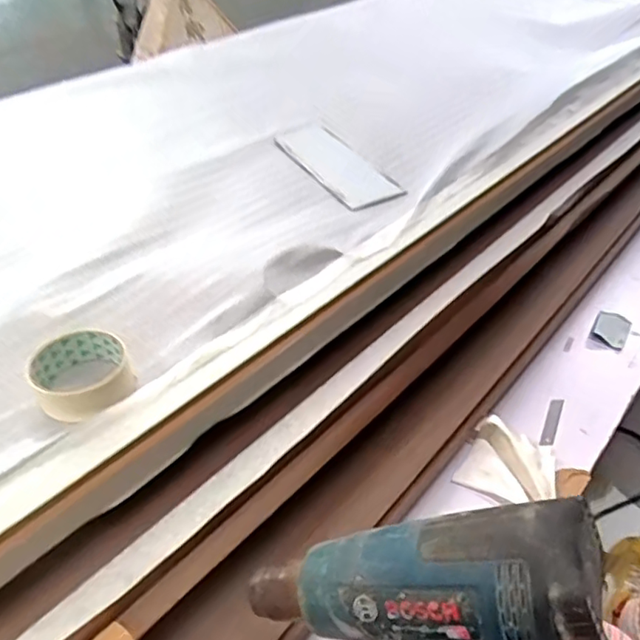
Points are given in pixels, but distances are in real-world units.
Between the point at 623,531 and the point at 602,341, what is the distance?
313 mm

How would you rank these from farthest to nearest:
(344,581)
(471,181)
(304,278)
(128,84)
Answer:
(128,84)
(471,181)
(304,278)
(344,581)

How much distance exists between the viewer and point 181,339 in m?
0.582

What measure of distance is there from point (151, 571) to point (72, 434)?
141 millimetres

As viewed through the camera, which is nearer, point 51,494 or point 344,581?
point 344,581

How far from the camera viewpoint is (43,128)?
92.3cm

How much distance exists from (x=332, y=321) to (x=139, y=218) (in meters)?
0.293

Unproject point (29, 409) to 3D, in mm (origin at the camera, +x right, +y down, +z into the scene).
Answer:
(-267, 83, 522)

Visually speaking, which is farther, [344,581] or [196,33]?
[196,33]

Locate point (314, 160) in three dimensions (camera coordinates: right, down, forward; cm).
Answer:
(-0.8, -24.4, 86.5)

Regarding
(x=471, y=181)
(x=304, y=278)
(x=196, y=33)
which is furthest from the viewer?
(x=196, y=33)

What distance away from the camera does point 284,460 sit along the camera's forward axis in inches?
23.29

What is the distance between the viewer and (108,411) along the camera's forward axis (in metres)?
0.512

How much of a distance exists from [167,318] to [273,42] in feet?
3.519

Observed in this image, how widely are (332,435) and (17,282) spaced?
40.1 centimetres

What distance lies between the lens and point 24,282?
646 mm

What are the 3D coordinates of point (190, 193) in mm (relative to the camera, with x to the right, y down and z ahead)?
(-176, -172, 770)

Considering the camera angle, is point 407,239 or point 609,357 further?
point 609,357

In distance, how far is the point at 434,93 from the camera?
149.5cm

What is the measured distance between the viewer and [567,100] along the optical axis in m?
0.995

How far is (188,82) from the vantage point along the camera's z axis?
111.8cm

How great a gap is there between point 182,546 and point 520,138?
0.779 metres

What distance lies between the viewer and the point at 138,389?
0.542m
